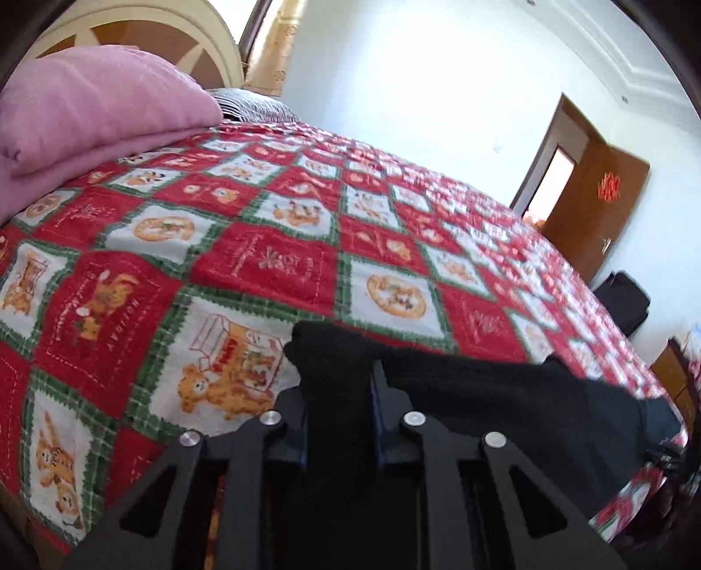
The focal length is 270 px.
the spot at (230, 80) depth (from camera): 96.4 centimeters.
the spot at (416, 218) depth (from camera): 41.8 centimeters.
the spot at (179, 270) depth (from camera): 14.9 centimeters.
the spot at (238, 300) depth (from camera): 15.1 centimeters.
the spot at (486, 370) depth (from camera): 16.1 centimeters.
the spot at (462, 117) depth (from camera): 176.4 centimeters.
